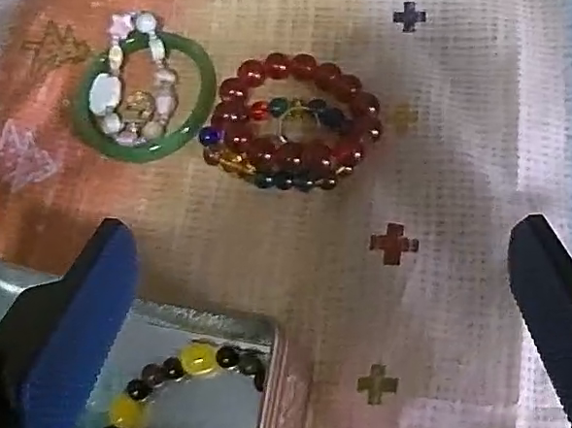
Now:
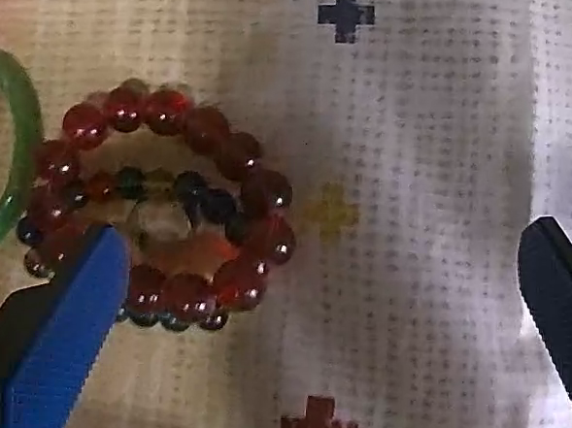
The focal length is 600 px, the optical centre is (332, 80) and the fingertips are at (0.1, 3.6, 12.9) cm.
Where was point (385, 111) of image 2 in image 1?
[433, 67]
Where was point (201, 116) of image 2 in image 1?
[324, 69]
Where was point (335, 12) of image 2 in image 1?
[403, 15]
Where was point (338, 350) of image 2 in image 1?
[406, 197]
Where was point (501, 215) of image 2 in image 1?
[502, 121]
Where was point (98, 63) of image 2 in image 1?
[256, 44]
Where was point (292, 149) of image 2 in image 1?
[379, 87]
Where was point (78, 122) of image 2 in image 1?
[247, 71]
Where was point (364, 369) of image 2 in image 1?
[422, 207]
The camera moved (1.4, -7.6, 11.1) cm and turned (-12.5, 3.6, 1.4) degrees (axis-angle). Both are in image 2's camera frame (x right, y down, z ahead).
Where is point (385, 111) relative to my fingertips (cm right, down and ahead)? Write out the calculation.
In image 1: (433, 67)
Lens distortion: small
Without the rotation = (433, 67) rotated by (12.5, -3.6, -1.4) degrees = (395, -68)
Shift in y = -68 - 111 = -179 px
Pixels from centre = -68 - 80 = -148 px
Depth = (focal length * move down - pixels from centre * move ahead) / shift = (600 * (-7.6) - (-148) * 11.1) / (-179) = (-4560 - (-1642.8)) / (-179) = -2917.2 / (-179) = 16.3 cm
Right of the camera = (x - centre x) * depth / focal length = (385 - 332) * 16.3 / 600 = 1.4 cm
Down from the camera = (y - centre y) * depth / focal length = (111 - 80) * 16.3 / 600 = 0.8 cm
From the fingertips = (right, down, depth) - fingertips = (1.4, 0.8, 16.3) - (0.1, 3.6, 12.9) = (1.3, -2.8, 3.4) cm
If I closed now, would that point be between the fingertips? no
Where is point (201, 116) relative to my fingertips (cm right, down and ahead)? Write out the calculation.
In image 1: (324, 69)
Lens distortion: small
Without the rotation = (324, 69) rotated by (12.5, -3.6, -1.4) degrees = (283, -64)
Shift in y = -64 - 116 = -180 px
Pixels from centre = -64 - 80 = -144 px
Depth = (focal length * move down - pixels from centre * move ahead) / shift = (600 * (-7.6) - (-144) * 11.1) / (-180) = (-4560 - (-1598.4)) / (-180) = -2961.6 / (-180) = 16.5 cm
Right of the camera = (x - centre x) * depth / focal length = (201 - 332) * 16.5 / 600 = -3.6 cm
Down from the camera = (y - centre y) * depth / focal length = (116 - 80) * 16.5 / 600 = 1.0 cm
From the fingertips = (right, down, depth) - fingertips = (-3.6, 1.0, 16.5) - (0.1, 3.6, 12.9) = (-3.7, -2.6, 3.6) cm
If I closed now, would that point be between the fingertips? no
